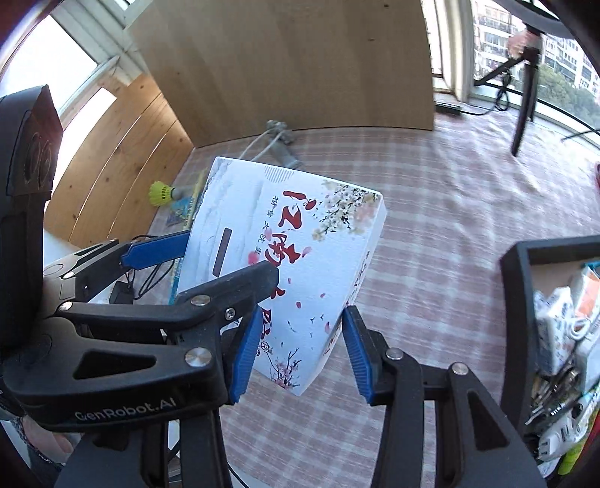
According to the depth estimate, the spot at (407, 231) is 25 centimetres from the camera.
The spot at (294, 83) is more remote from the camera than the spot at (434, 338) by 11 centimetres.
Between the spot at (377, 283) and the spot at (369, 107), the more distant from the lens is the spot at (369, 107).
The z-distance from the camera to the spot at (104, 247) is 11 centimetres.
